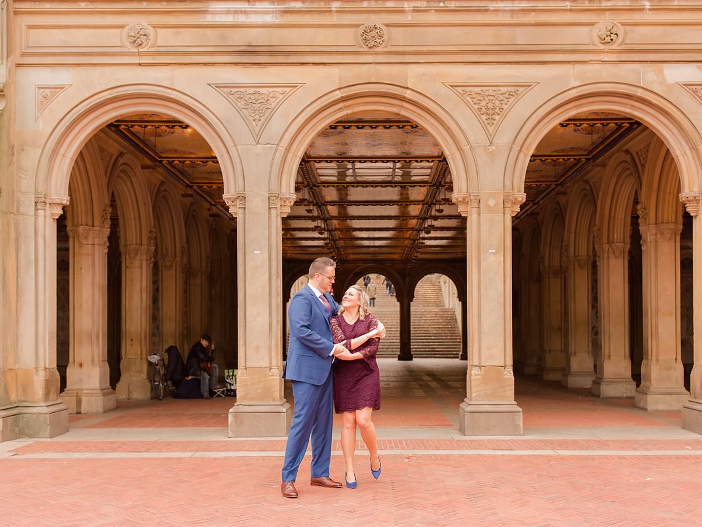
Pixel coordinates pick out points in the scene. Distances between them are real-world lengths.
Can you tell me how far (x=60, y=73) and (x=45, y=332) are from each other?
3787mm

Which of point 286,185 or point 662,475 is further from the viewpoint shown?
point 286,185

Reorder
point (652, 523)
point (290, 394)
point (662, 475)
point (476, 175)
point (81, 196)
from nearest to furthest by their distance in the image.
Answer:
point (652, 523), point (662, 475), point (476, 175), point (81, 196), point (290, 394)

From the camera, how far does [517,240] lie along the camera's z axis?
92.0 ft

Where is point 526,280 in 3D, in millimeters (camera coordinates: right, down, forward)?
(5970, 582, 26770)

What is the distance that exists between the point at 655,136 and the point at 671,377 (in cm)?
443

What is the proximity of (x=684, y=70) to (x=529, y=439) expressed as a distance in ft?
19.1

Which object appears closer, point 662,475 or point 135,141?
point 662,475

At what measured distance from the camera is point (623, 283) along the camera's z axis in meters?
16.9

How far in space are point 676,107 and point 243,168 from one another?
6377 mm

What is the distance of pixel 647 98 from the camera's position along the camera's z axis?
37.7 feet

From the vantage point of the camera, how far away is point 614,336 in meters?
16.7

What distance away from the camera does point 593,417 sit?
1331 cm

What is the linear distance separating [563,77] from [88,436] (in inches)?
338

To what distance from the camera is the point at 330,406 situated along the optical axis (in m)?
7.47

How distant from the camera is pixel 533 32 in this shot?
11.5m

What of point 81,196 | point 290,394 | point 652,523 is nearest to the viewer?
point 652,523

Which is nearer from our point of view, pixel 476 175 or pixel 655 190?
pixel 476 175

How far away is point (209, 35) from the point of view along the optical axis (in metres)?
11.6

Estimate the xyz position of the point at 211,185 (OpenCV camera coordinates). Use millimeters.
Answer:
(-3493, -1953, 19951)

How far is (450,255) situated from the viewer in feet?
120

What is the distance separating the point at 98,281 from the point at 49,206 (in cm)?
324

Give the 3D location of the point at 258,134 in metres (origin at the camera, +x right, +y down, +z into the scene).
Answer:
(-1.34, -1.89, 11.60)
